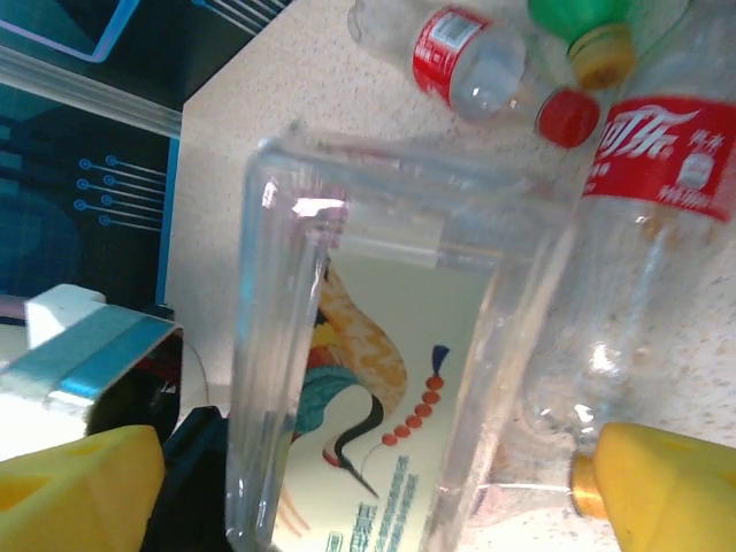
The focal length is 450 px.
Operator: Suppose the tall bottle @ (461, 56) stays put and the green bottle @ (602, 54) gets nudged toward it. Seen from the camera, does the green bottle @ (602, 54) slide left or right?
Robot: Left.
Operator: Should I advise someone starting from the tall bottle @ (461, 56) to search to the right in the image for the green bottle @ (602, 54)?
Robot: Yes.
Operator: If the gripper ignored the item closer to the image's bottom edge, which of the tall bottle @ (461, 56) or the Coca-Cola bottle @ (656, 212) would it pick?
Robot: The tall bottle.
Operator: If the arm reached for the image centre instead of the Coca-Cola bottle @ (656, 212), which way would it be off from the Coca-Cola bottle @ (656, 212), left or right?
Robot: Left.
